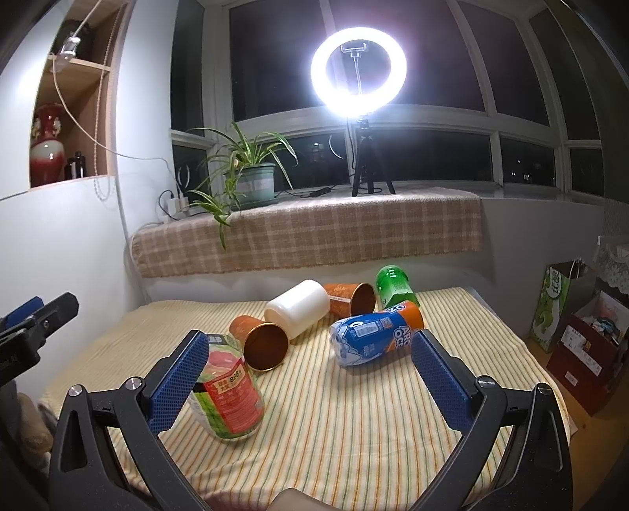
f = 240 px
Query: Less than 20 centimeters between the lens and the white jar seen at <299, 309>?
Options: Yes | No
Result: No
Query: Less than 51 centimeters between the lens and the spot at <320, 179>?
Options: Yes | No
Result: No
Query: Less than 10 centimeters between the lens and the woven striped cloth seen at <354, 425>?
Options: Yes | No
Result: No
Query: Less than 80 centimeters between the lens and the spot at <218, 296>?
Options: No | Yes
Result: Yes
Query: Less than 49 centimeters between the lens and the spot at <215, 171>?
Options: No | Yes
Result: No
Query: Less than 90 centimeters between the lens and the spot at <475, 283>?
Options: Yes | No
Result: Yes
